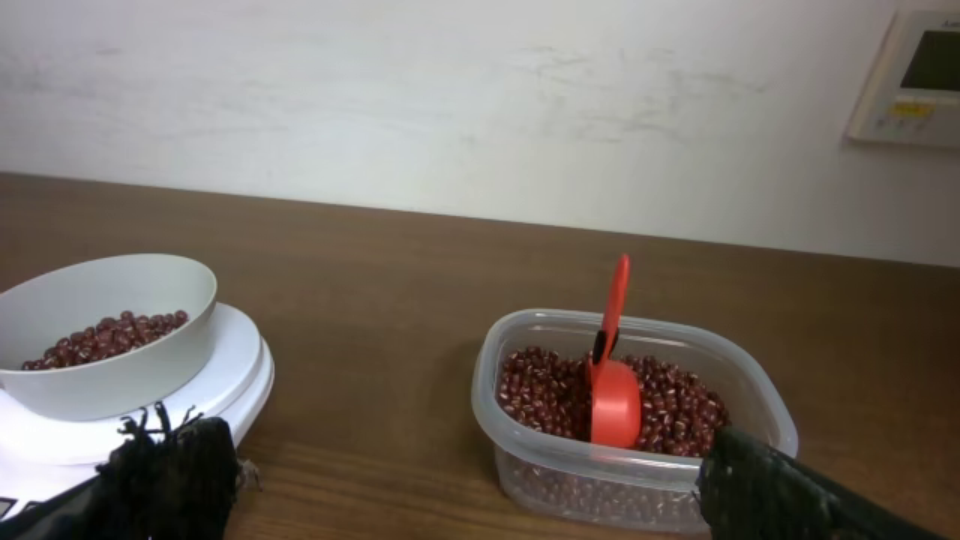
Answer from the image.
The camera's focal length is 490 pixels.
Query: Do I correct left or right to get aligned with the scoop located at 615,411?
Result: right
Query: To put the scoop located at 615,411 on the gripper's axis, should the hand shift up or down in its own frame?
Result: down
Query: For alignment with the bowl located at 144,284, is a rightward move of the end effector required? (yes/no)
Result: no
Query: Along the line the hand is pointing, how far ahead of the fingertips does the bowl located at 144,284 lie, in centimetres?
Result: 22.2 cm
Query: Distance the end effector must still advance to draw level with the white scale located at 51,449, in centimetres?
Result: 11.3 cm
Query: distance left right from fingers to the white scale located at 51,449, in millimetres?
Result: left by 218 mm
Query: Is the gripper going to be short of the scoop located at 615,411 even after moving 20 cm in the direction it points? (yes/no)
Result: no
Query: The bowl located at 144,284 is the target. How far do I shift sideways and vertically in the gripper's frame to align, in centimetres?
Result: left by 22.8 cm / down by 7.5 cm
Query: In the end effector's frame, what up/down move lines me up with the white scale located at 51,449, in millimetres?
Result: down by 116 mm
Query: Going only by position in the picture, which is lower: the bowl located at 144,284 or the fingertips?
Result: the fingertips
